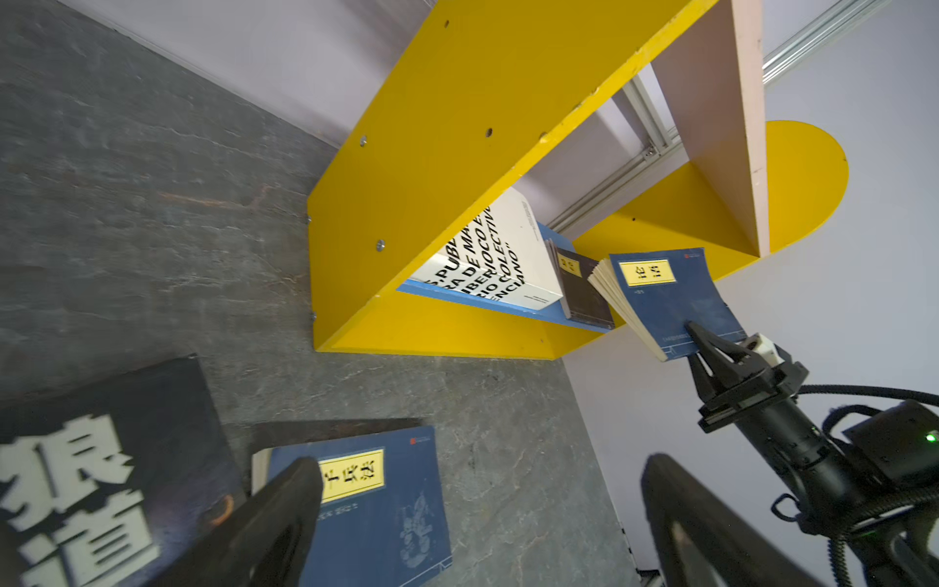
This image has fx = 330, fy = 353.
Q1. Is the gripper located left or right of the smaller navy book @ [660, 290] in the camera view?
A1. Left.

Q2. right or left: which way should the white book @ [493, 261] be moved, in this photo, to come into line with the gripper?
A2. Left.

Q3. In this image, should the gripper shift left or right to widen the gap between itself and the black book @ [122, 475]?
A3. Right.

Q4. In image coordinates, must the white book @ [493, 261] move up or down to reach the black book @ [122, 475]?
A4. Down.

Q5. Judging by the image, which way, down or up, should the smaller navy book @ [660, 290] go to reach the black book @ [122, 475]?
A5. Down.

